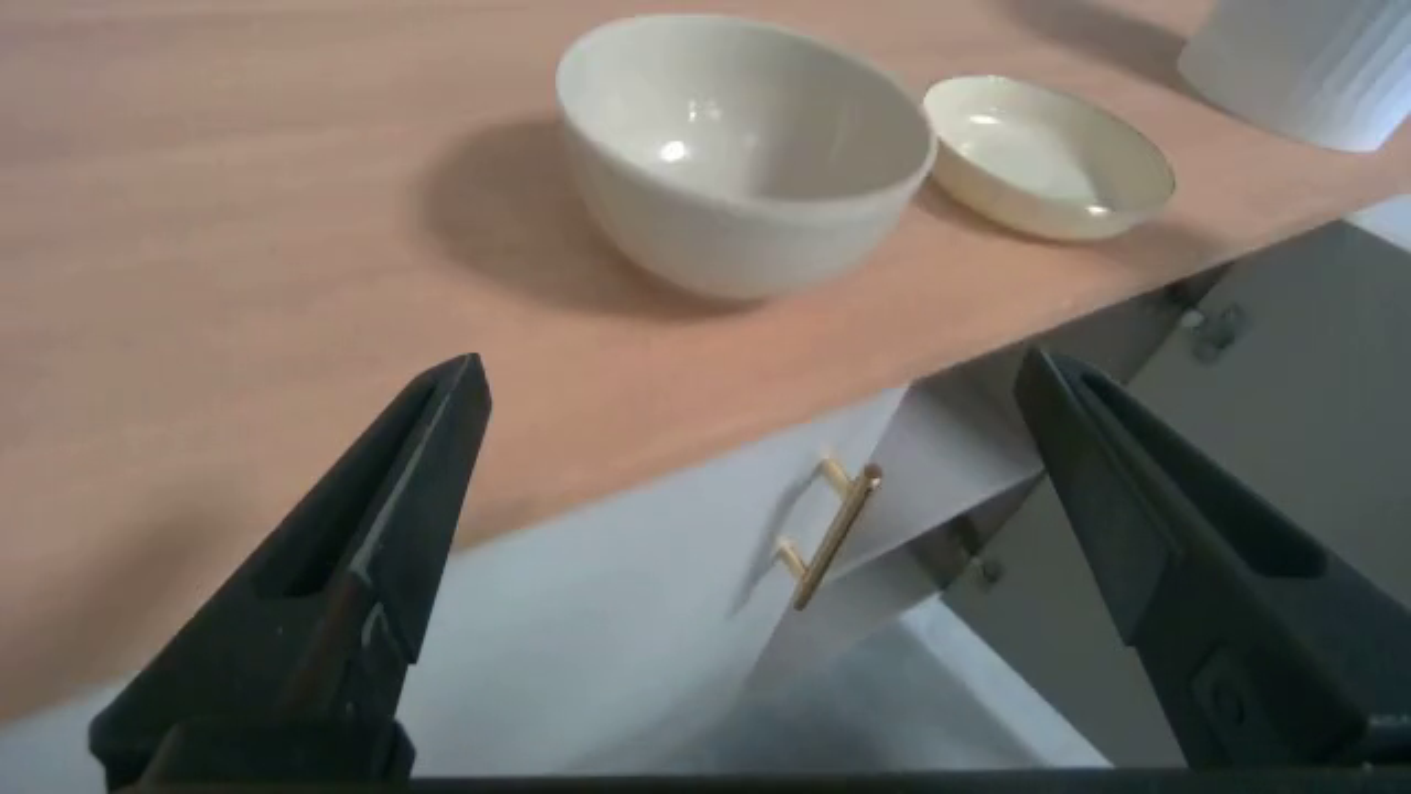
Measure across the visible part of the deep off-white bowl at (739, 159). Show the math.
Physical span ~ 12.5 cm
Endpoints: (558, 92), (895, 218)
Span in the image = sqrt((895 - 558)**2 + (218 - 92)**2) = 360 px
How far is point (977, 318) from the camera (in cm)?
30.3
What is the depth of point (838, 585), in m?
0.952
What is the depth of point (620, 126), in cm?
29.4
